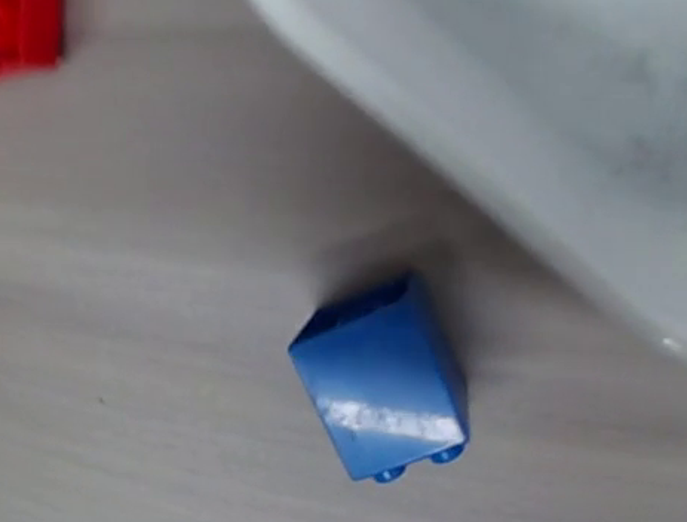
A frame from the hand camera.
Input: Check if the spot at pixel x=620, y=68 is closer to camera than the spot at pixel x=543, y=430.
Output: Yes
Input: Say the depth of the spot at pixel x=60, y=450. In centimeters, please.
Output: Around 20.1 cm
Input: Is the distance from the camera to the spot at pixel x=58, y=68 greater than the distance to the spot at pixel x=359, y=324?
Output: Yes
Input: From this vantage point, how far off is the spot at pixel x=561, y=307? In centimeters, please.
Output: Around 16.2 cm
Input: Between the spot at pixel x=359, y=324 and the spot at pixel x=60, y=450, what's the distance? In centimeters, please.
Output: Around 13.3 cm
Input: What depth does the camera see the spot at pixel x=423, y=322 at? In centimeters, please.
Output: Around 14.0 cm
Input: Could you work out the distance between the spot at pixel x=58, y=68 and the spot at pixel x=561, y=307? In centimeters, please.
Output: Around 16.5 cm
